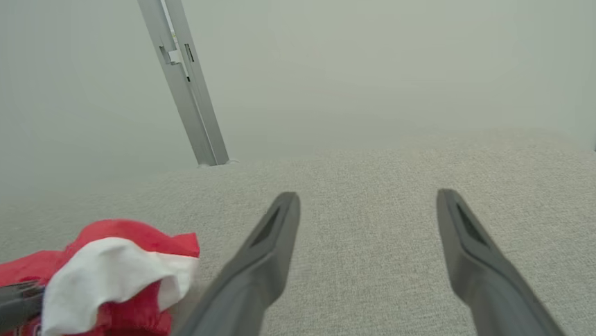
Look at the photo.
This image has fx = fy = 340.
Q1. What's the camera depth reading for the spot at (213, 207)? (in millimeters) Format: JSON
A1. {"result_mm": 390}

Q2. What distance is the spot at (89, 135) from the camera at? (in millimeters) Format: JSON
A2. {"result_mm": 825}

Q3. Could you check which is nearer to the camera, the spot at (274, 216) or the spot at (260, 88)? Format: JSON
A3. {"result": "spot at (274, 216)"}

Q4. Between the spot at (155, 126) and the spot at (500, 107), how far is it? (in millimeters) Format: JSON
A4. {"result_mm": 791}

